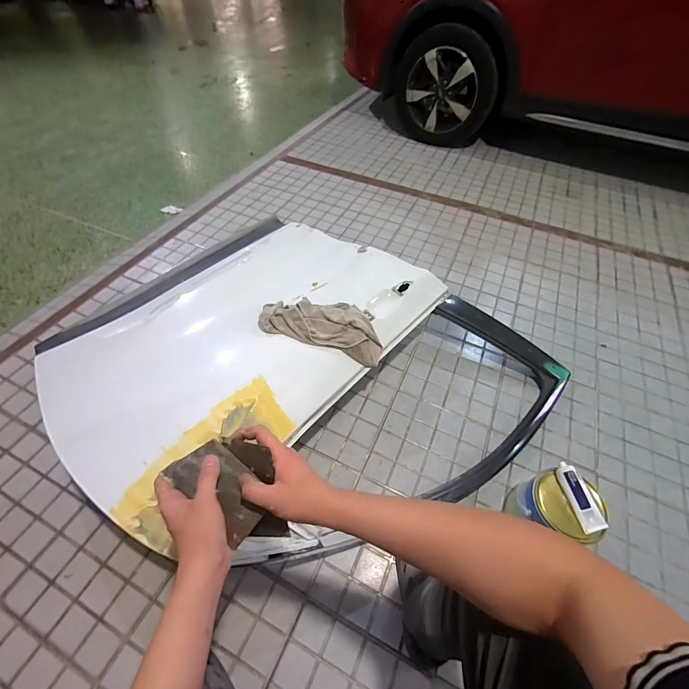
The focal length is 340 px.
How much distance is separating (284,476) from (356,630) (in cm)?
63.4

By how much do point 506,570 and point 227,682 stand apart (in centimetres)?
72.8

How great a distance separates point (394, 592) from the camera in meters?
0.84

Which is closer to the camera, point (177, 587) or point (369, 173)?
point (177, 587)

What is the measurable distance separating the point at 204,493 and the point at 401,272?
1028mm

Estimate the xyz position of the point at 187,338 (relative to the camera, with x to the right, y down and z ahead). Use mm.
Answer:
(-508, -20, 1102)

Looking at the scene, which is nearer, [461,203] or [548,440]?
[548,440]

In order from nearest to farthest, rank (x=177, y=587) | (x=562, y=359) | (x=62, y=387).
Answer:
1. (x=177, y=587)
2. (x=62, y=387)
3. (x=562, y=359)

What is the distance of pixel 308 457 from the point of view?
102.8 cm

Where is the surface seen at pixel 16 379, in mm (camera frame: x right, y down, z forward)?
(-1138, 120, 1184)

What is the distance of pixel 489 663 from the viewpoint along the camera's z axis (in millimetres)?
365

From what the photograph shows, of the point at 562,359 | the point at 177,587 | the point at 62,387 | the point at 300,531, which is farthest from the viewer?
the point at 562,359

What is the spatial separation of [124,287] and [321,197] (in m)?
1.18

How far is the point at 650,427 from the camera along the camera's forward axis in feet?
4.17

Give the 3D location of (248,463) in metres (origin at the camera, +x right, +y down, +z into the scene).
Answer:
(-0.125, 0.154, 0.440)

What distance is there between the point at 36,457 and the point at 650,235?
3246mm

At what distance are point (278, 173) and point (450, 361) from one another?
1805 mm

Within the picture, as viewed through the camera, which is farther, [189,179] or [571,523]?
[189,179]

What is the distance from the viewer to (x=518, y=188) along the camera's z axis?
239.0 cm

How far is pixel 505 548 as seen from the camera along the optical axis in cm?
33.3

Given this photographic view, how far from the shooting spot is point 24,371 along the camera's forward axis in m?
1.21

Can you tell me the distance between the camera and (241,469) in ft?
1.45

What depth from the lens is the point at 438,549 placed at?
0.36m
